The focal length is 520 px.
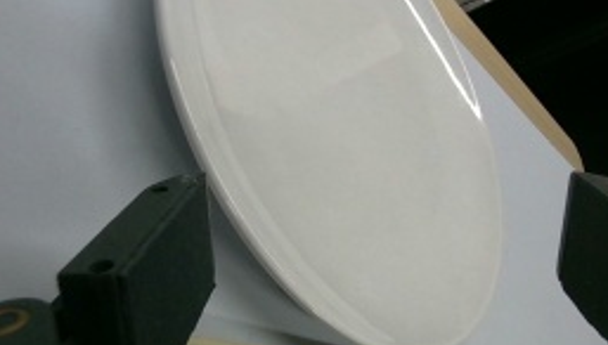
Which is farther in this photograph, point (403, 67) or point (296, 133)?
point (403, 67)

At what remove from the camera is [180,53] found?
0.467ft

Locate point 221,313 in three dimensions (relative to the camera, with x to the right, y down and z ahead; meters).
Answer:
(-0.022, 0.038, 0.141)

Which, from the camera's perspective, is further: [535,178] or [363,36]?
[535,178]

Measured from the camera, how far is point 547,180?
0.40 meters

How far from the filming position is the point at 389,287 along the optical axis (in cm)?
19.4

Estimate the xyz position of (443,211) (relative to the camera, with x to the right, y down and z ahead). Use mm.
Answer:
(68, 19, 244)

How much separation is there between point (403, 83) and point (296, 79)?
8.4 centimetres

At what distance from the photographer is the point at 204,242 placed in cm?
9.1

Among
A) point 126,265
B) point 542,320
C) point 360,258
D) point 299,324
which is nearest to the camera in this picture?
point 126,265

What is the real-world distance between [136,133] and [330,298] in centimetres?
7.4

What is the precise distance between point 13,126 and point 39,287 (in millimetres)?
35

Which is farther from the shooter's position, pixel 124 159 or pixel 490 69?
pixel 490 69

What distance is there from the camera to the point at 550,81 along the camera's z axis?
1.26 meters

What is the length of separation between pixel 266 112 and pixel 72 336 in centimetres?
12.0

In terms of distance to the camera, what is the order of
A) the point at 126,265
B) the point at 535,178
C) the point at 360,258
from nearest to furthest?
1. the point at 126,265
2. the point at 360,258
3. the point at 535,178

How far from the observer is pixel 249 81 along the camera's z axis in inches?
6.93

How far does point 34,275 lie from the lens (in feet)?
0.36

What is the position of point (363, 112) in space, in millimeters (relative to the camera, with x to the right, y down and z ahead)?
(27, -27, 225)

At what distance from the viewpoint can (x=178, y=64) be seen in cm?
13.8

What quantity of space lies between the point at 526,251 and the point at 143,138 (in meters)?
0.27

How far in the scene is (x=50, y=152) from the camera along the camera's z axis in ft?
0.40

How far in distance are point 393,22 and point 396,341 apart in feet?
0.55
